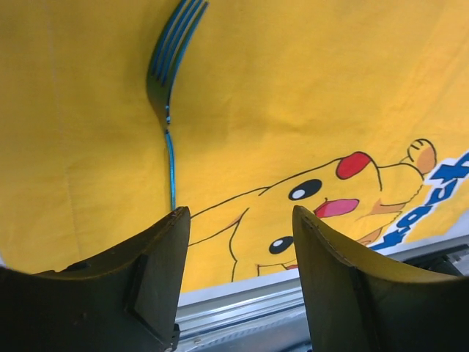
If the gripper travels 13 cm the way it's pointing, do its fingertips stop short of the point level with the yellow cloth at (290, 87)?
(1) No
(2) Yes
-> 1
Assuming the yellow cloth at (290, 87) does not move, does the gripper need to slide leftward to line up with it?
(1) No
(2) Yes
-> 1
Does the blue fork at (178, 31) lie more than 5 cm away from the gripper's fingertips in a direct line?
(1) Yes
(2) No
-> 1
